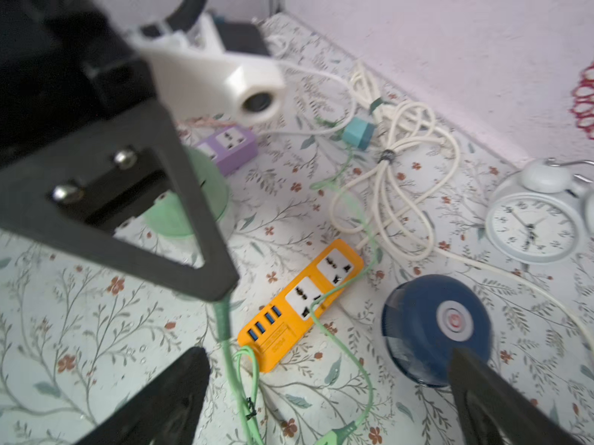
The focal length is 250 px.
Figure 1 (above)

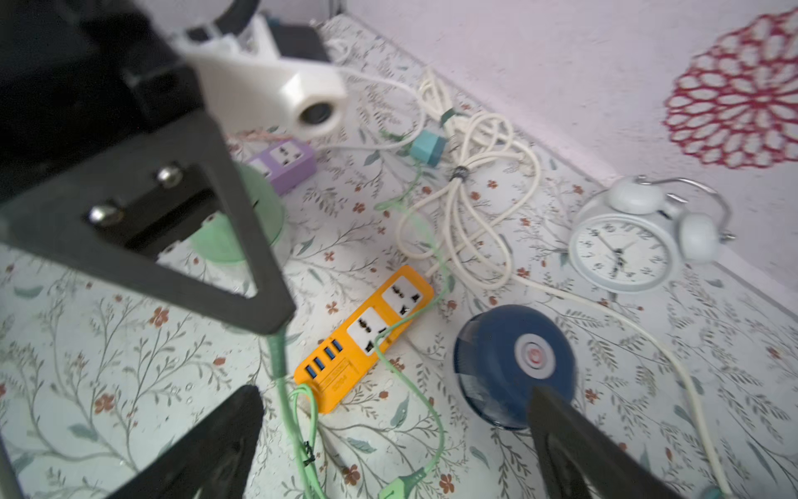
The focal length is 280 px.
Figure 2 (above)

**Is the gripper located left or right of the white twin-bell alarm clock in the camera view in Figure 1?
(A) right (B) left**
B

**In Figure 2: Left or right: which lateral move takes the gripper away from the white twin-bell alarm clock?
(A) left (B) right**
A

